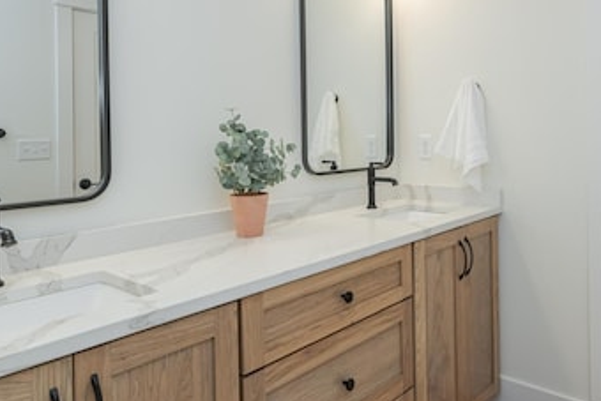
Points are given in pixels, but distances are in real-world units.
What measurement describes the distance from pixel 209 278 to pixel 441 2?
1.73 metres

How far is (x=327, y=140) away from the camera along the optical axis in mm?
2233

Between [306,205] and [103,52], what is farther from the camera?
[306,205]

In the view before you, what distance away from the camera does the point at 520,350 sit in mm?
2259

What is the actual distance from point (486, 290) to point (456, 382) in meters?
0.40

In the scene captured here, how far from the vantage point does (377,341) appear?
5.41 feet

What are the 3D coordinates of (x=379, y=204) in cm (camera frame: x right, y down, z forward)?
(38, 1, 243)

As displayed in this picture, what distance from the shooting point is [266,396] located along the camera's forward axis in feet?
4.37

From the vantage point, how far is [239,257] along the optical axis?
1.51 metres

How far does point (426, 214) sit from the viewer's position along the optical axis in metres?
2.33

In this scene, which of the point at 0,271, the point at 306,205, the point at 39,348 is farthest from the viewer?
the point at 306,205

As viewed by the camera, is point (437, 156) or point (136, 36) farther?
point (437, 156)

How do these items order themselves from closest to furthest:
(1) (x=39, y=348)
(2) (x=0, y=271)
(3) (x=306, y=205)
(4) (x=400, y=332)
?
(1) (x=39, y=348)
(2) (x=0, y=271)
(4) (x=400, y=332)
(3) (x=306, y=205)

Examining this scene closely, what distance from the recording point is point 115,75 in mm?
1575

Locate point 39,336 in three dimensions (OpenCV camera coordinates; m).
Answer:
(-0.45, 0.23, 1.00)

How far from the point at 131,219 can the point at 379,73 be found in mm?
1363

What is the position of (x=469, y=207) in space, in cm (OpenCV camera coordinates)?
(77, 3, 229)

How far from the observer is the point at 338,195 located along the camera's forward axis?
2.28 meters

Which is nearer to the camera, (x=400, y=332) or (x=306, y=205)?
(x=400, y=332)

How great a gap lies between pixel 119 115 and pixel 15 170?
0.31 m

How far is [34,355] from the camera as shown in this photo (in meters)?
0.96

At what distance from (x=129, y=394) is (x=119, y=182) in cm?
70

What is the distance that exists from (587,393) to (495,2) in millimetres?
1673
